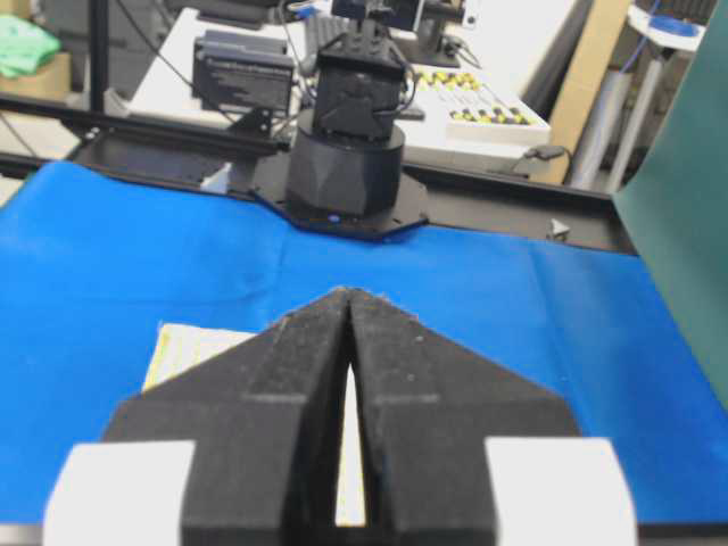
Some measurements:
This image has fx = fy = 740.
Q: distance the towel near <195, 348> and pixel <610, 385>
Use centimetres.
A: 35.1cm
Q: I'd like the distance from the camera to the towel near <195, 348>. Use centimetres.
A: 59.7cm
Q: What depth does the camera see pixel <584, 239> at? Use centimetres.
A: 88.9cm
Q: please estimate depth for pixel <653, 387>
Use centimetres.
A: 63.8cm
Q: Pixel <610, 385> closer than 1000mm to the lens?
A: Yes
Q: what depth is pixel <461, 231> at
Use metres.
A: 0.852m
